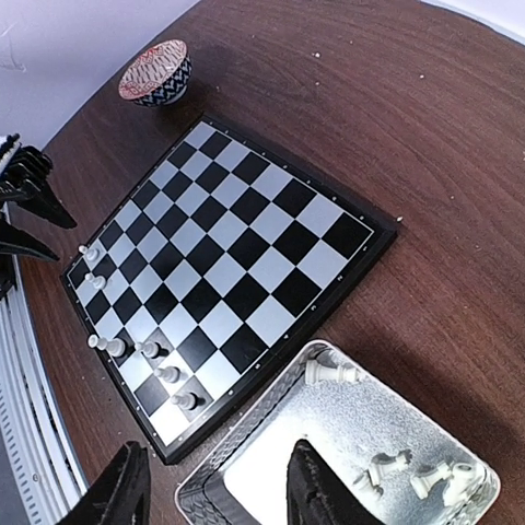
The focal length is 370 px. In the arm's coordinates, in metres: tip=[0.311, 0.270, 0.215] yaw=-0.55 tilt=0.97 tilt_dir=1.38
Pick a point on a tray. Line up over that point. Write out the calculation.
Tray: pixel (353, 421)
Going straight down, the gripper lands at: (335, 436)
Offset right in the picture ≈ 0.015 m
Offset up in the picture ≈ 0.010 m
Picture right, in the arm's axes = (cos(yaw), sin(yaw)) = (cos(-0.55), sin(-0.55)) = (0.853, -0.523)
Picture up, in the arm's axes = (-sin(yaw), cos(yaw)) = (0.523, 0.853)
Move = offset right * picture right + offset up * picture up = 0.015 * (0.853, -0.523) + 0.010 * (0.523, 0.853) = (0.018, 0.001) m
Target = tip + move = (0.311, 0.270) + (0.018, 0.001) = (0.329, 0.271) m
Length of the move = sqrt(0.018^2 + 0.001^2) = 0.018 m
Already lined up (within 0.02 m)? 0.018 < 0.02, so yes
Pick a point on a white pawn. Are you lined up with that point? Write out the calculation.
White pawn: pixel (424, 481)
Going straight down, the gripper lands at: (335, 436)
Offset right in the picture ≈ 0.065 m
Offset up in the picture ≈ -0.042 m
Picture right, in the arm's axes = (cos(yaw), sin(yaw)) = (cos(-0.55), sin(-0.55)) = (0.853, -0.523)
Picture up, in the arm's axes = (-sin(yaw), cos(yaw)) = (0.523, 0.853)
Move = offset right * picture right + offset up * picture up = 0.065 * (0.853, -0.523) + (-0.042) * (0.523, 0.853) = (0.033, -0.070) m
Target = tip + move = (0.311, 0.270) + (0.033, -0.070) = (0.344, 0.200) m
Length of the move = sqrt(0.033^2 + (-0.070)^2) = 0.077 m
Lined up (within 0.02 m)? 0.077 >= 0.02, so no
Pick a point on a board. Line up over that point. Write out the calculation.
Board: pixel (232, 251)
Going straight down, the gripper lands at: (335, 436)
Offset right in the picture ≈ -0.073 m
Offset up in the picture ≈ 0.169 m
Picture right, in the arm's axes = (cos(yaw), sin(yaw)) = (cos(-0.55), sin(-0.55)) = (0.853, -0.523)
Picture up, in the arm's axes = (-sin(yaw), cos(yaw)) = (0.523, 0.853)
Move = offset right * picture right + offset up * picture up = -0.073 * (0.853, -0.523) + 0.169 * (0.523, 0.853) = (0.026, 0.182) m
Target = tip + move = (0.311, 0.270) + (0.026, 0.182) = (0.337, 0.452) m
Length of the move = sqrt(0.026^2 + 0.182^2) = 0.184 m
Already lined up (within 0.02 m)? 0.184 >= 0.02, so no
